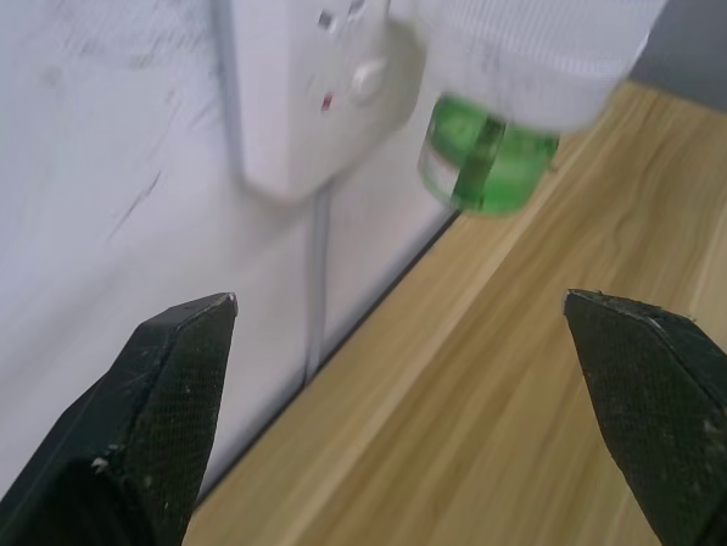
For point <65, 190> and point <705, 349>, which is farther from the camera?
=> Of the pair point <65, 190> and point <705, 349>, the one farther out is point <65, 190>.
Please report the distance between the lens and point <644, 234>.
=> Along the camera's viewing axis, point <644, 234> is 39.8 cm out.
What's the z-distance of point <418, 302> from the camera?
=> Point <418, 302> is at a depth of 34.3 cm.
